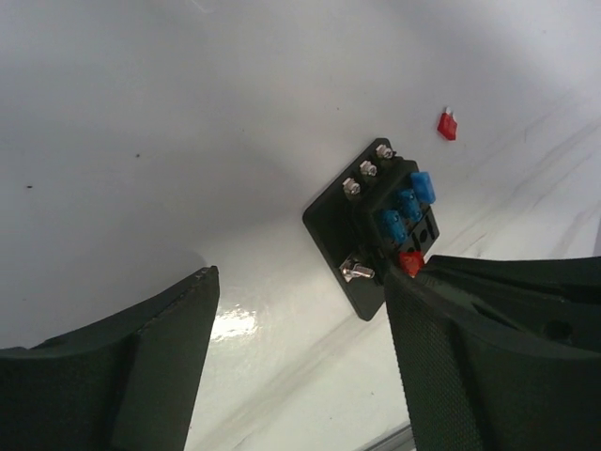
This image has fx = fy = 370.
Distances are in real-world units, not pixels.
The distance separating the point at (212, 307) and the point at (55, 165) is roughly 72mm.
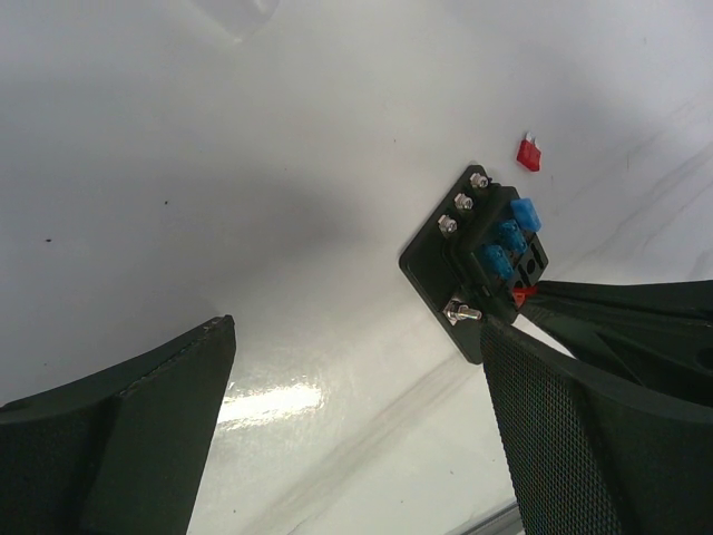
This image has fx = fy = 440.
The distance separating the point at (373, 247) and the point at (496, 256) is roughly 59mm.
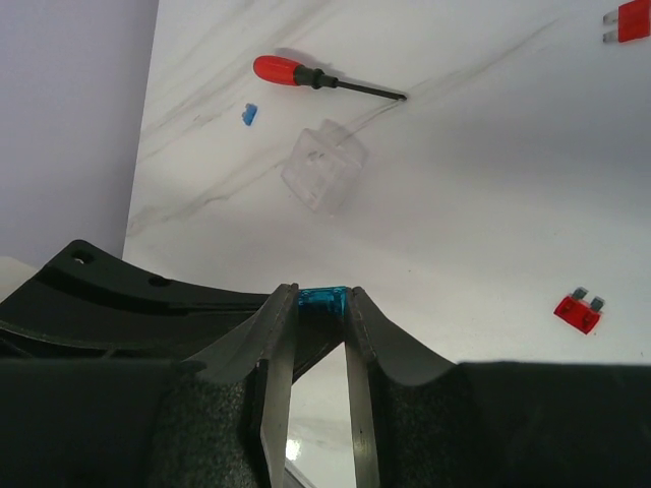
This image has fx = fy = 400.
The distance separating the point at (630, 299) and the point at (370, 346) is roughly 178mm.
